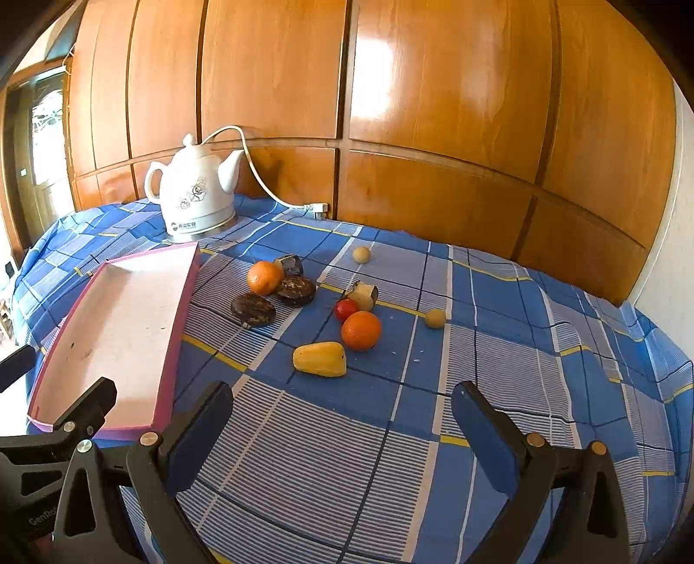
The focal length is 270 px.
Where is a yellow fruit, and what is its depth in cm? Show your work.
Location: (321, 359)
Edges: (292, 359), (345, 359)
Span in the image = 345 - 292 = 53 px
Actual span ≈ 4.6 cm
Distance from the camera = focal length * actual span / span in the image = 270 * 4.6 / 53 = 23.4 cm
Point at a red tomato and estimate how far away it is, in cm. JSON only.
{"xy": [345, 306], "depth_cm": 28.9}
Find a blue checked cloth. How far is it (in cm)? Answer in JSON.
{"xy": [360, 467], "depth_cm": 17.1}
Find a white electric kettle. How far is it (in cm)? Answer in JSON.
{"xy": [196, 192], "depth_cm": 38.3}
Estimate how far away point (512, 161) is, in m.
0.358
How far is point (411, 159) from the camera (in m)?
0.427
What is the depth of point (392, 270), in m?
0.387
